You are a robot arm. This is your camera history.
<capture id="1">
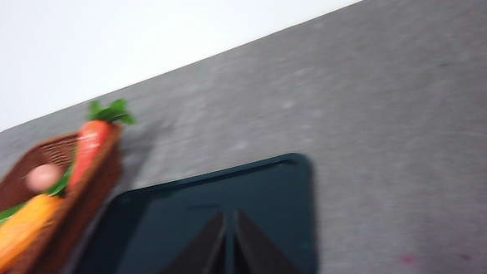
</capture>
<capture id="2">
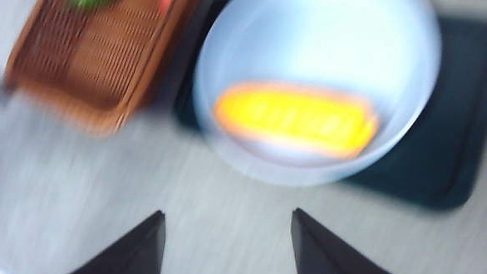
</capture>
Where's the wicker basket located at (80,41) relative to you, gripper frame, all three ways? 179 mm to the left; 9 mm up; 361 mm forward
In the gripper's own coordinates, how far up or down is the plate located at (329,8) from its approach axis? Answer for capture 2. 53 mm up
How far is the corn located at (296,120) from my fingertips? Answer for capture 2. roughly 180 mm
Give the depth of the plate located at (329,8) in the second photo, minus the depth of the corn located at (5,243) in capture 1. -99 mm
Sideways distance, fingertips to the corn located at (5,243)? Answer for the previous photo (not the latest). 261 mm to the left
